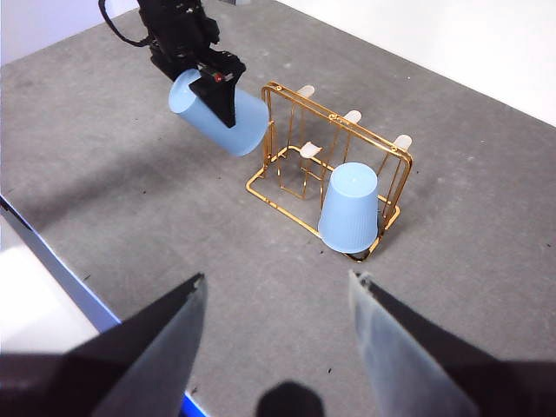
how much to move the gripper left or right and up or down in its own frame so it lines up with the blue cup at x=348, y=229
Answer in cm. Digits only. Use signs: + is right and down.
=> 8.1, 13.1
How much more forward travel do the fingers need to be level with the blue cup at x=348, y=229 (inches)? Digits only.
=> 13.0
